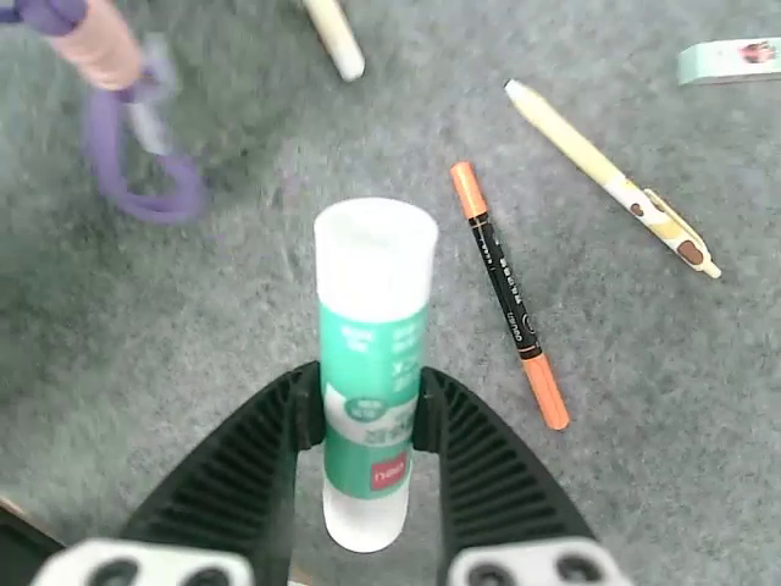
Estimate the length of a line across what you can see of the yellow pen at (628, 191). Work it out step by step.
Physical size ≈ 14.1 cm
Edges: (506, 86), (720, 271)
Apparent size = sqrt((720 - 506)^2 + (271 - 86)^2) = 283 px
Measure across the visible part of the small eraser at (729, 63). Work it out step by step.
Physical size ≈ 1.8 cm
Edges: (728, 41), (730, 81)
Apparent size = sqrt((730 - 728)^2 + (81 - 41)^2) = 40 px
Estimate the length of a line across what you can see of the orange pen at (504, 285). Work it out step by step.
Physical size ≈ 13.9 cm
Edges: (456, 163), (561, 429)
Apparent size = sqrt((561 - 456)^2 + (429 - 163)^2) = 286 px
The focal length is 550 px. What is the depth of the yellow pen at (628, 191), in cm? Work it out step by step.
Depth = focal length * physical size / apparent size = 550 * 14.1 / 283 = 27.4 cm
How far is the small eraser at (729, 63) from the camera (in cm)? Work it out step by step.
Depth = focal length * physical size / apparent size = 550 * 1.8 / 40 = 24.8 cm
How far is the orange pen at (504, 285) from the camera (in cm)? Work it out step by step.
Depth = focal length * physical size / apparent size = 550 * 13.9 / 286 = 26.7 cm
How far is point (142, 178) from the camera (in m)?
0.25
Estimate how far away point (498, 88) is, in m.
0.26
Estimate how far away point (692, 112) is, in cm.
27.3
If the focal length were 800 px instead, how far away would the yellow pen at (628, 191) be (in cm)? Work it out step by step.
Depth = focal length * physical size / apparent size = 800 * 14.1 / 283 = 39.9 cm
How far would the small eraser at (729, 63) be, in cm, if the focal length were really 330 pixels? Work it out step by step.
Depth = focal length * physical size / apparent size = 330 * 1.8 / 40 = 14.8 cm
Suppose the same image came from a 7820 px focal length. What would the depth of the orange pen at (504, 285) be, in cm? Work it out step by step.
Depth = focal length * physical size / apparent size = 7820 * 13.9 / 286 = 380.1 cm
